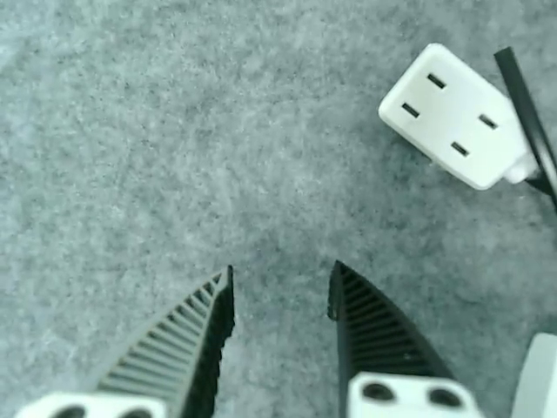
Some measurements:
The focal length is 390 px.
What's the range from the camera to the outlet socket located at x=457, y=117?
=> ~5.2 inches
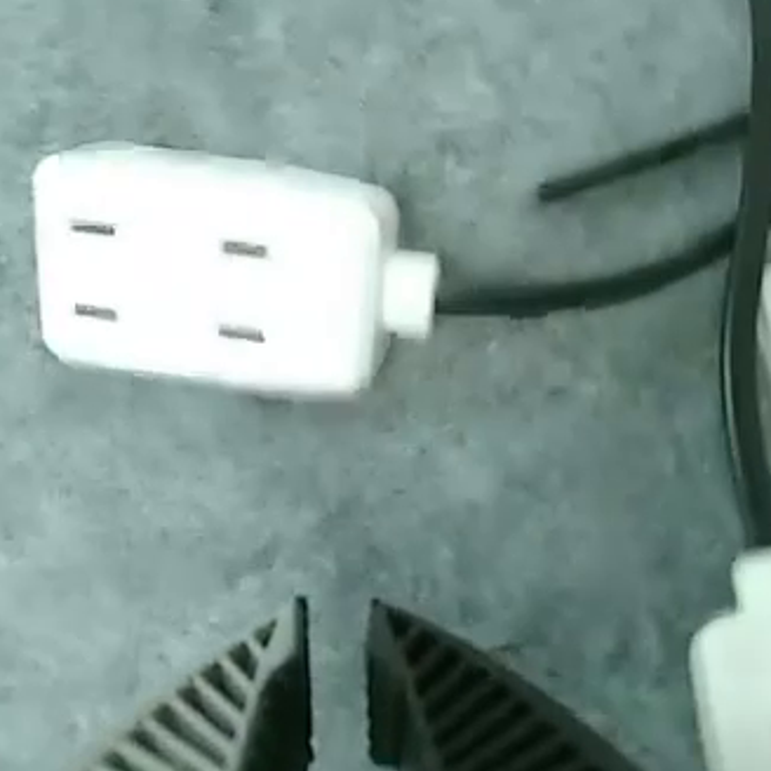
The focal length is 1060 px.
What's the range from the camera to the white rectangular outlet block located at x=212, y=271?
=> ~5.8 inches
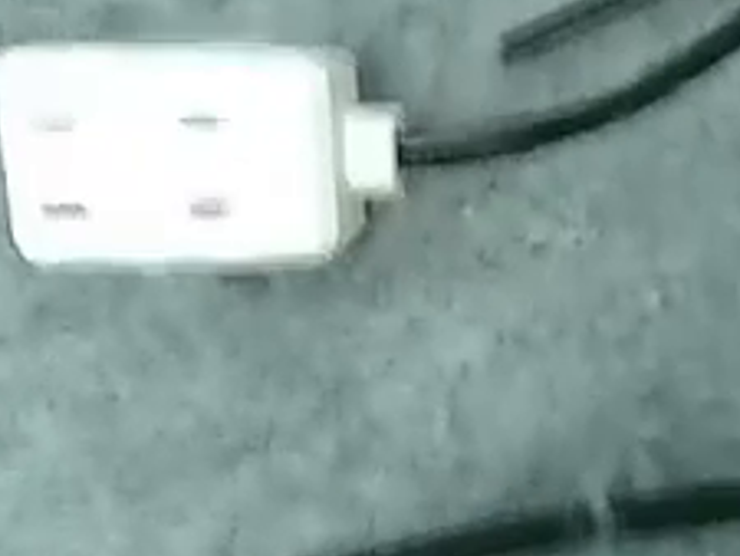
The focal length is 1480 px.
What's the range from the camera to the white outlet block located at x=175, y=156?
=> ~8.3 inches
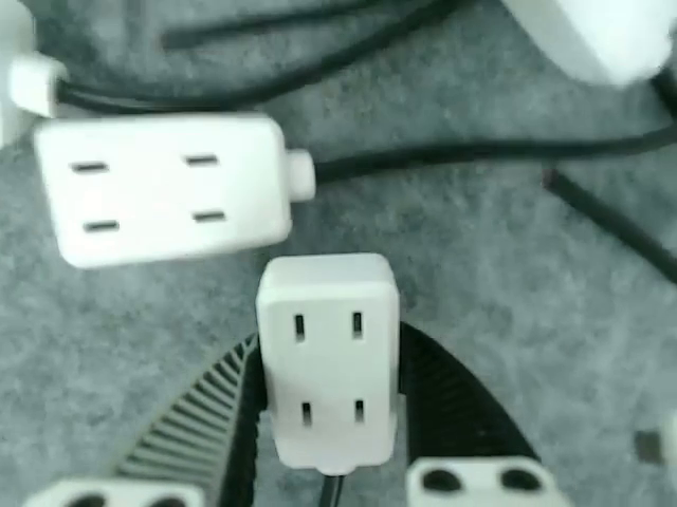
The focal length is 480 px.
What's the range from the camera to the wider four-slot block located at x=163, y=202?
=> ~4.0 inches
